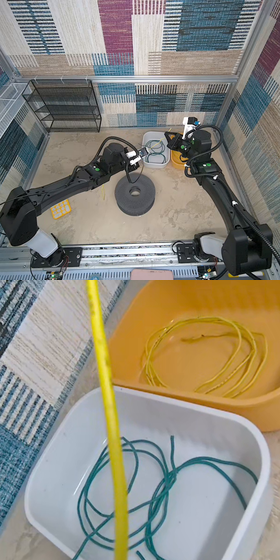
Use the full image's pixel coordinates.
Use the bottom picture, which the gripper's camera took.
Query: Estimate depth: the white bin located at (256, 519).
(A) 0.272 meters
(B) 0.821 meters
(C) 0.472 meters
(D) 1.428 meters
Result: A
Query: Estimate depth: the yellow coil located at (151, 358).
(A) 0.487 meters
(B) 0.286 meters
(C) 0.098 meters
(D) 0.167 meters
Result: A
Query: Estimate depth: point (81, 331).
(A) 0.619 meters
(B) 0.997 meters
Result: A
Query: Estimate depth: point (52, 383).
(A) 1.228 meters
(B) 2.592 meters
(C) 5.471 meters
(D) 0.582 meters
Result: D
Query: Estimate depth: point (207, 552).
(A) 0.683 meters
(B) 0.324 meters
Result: B
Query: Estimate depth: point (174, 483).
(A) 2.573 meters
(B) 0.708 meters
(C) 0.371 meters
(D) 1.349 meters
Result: C
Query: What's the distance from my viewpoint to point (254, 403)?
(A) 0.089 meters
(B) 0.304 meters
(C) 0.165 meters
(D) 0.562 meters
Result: B
